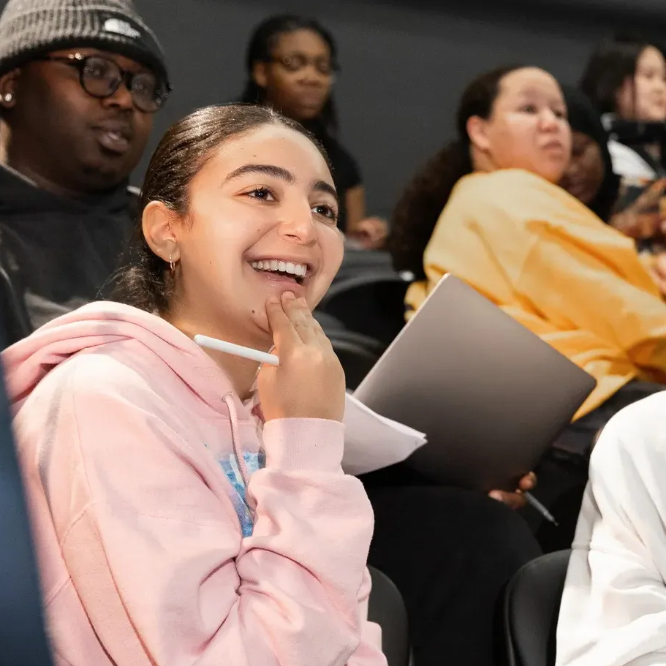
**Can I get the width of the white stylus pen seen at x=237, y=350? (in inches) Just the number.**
0.3

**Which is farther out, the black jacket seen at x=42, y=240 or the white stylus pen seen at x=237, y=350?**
black jacket

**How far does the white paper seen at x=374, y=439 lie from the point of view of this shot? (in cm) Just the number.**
165.1

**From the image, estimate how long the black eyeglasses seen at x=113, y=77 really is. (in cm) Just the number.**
16.1

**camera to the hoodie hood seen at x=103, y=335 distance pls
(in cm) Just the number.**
145.4

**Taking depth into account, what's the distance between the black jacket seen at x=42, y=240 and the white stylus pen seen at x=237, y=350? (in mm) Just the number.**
649

